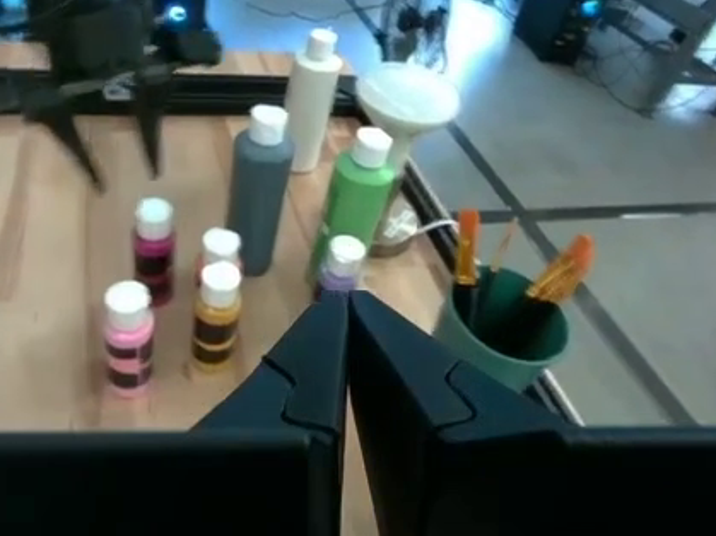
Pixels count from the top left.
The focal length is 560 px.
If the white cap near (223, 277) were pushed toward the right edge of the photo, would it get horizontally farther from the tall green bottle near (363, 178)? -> No
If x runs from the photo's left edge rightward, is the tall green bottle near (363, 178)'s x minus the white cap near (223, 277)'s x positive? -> Yes
